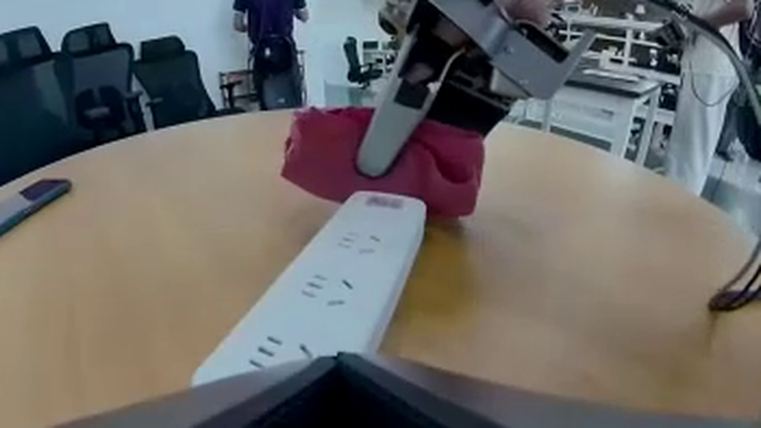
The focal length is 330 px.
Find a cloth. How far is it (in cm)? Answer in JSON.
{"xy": [440, 164], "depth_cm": 23.2}
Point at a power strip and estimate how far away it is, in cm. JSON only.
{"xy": [333, 298], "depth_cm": 14.5}
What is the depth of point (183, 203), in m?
0.32
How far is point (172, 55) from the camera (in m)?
2.22
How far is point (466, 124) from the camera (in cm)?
25.3
